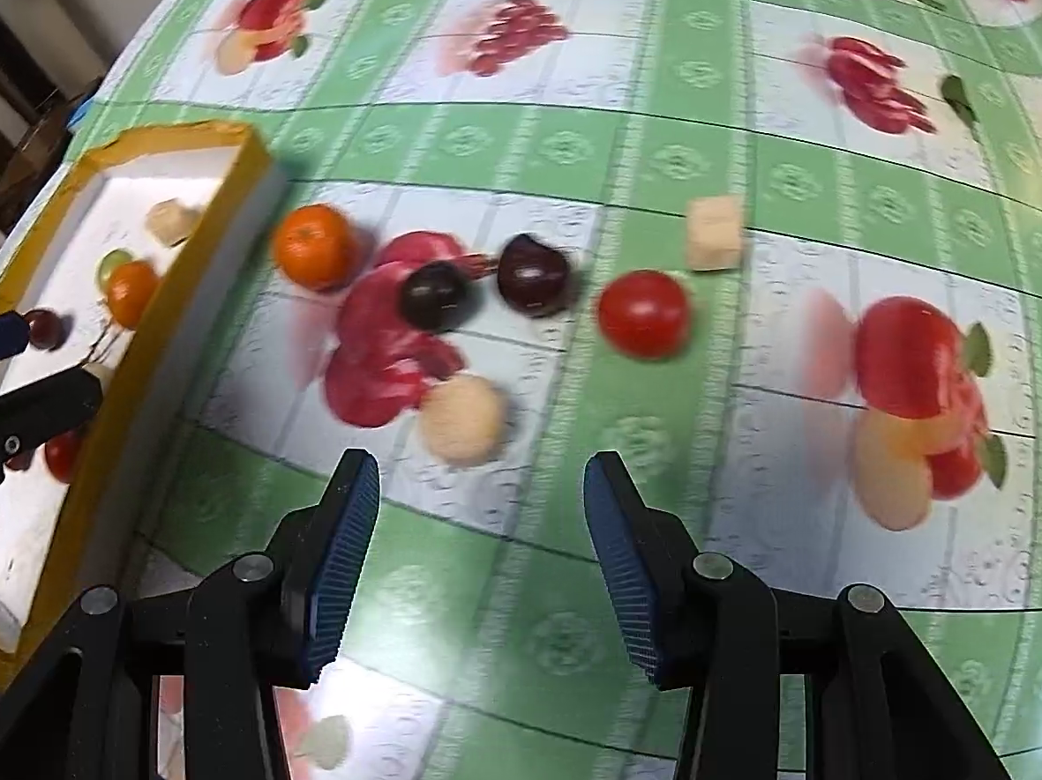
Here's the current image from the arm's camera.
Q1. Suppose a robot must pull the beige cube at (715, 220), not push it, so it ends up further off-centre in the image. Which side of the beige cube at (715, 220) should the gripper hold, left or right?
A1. right

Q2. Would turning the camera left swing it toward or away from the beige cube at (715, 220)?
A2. away from

